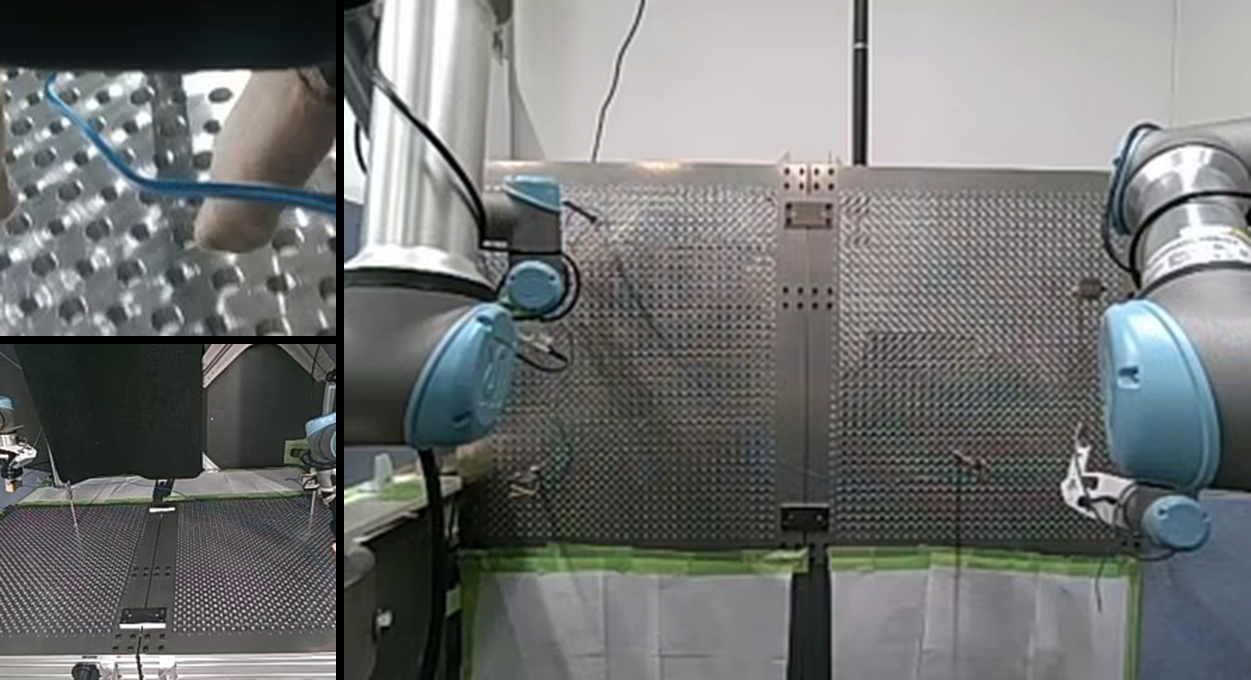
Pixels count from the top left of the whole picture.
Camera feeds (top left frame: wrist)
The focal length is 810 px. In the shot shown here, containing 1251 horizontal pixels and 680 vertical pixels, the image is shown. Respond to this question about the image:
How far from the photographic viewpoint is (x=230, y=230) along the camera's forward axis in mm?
155

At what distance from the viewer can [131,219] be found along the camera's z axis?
0.248 meters

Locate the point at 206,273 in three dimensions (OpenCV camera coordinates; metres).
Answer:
(0.011, 0.029, 0.229)

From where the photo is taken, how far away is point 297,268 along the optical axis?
224 mm

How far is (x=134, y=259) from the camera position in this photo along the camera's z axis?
23.9 centimetres

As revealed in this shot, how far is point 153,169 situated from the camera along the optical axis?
0.259 metres

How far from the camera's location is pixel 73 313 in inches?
9.24

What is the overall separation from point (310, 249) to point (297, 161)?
9.4 centimetres

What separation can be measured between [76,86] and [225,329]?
115mm

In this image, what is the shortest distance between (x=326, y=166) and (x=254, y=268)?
3.9cm

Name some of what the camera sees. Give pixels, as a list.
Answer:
- blue cable [321,209]

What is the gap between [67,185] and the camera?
0.867 feet

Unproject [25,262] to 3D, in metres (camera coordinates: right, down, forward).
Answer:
(-0.044, 0.029, 0.247)

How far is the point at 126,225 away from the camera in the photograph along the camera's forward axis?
24.7 centimetres
